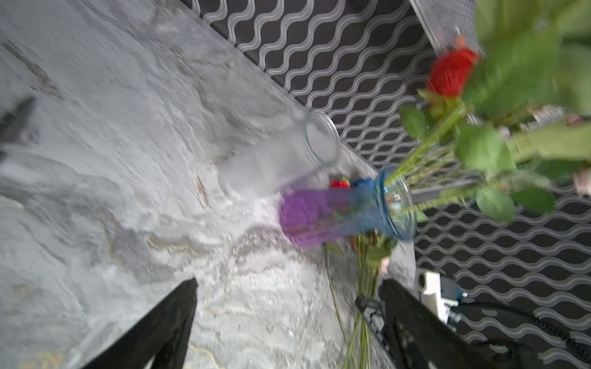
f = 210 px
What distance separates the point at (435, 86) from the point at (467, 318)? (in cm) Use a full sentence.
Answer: Measured point to point, the point at (435, 86) and the point at (467, 318) are 74.9 centimeters apart.
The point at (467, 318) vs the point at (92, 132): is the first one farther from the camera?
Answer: Yep.
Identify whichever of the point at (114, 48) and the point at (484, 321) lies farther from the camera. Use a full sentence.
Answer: Of the point at (114, 48) and the point at (484, 321), the camera is farther from the point at (484, 321).
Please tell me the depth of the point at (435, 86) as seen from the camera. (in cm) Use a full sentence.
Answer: The point at (435, 86) appears at a camera distance of 28.9 centimeters.
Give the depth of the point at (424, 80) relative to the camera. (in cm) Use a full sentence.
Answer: Measured from the camera, the point at (424, 80) is 48.7 centimeters away.
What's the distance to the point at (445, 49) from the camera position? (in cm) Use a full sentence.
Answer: The camera sees the point at (445, 49) at a depth of 29.2 centimeters.
